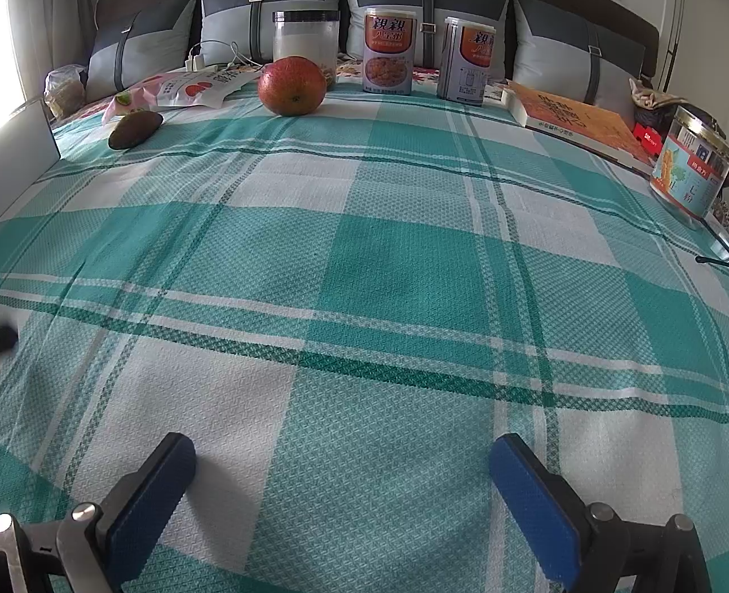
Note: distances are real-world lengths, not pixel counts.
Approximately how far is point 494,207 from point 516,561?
19.4 cm

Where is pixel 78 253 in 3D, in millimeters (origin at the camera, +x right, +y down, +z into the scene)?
(-182, -35, 167)

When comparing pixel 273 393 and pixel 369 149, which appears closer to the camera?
pixel 273 393

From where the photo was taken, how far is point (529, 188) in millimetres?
237

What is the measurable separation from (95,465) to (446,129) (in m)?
0.364

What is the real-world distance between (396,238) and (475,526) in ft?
0.449

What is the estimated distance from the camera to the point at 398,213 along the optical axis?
0.638ft

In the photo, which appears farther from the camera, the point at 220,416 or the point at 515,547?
the point at 220,416

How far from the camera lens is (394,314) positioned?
0.472ft

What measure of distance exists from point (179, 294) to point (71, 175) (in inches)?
11.32

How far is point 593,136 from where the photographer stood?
0.338 metres

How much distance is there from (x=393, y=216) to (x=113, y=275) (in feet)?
0.522

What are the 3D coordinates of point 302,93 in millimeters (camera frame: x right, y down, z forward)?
(-55, -197, 290)

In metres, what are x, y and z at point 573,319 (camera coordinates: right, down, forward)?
(0.103, 0.008, 0.149)

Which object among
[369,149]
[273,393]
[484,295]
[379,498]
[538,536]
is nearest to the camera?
[538,536]

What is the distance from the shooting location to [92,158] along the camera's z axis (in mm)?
283

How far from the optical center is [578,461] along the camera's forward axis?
101mm

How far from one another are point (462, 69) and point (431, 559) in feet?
1.544

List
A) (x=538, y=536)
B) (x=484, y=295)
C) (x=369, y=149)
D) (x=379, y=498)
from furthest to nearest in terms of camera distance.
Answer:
(x=369, y=149) > (x=484, y=295) > (x=379, y=498) > (x=538, y=536)

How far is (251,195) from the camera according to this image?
203 millimetres

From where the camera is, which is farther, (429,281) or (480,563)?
(429,281)

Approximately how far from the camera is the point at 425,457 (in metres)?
0.103

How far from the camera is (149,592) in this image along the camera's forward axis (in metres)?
0.061
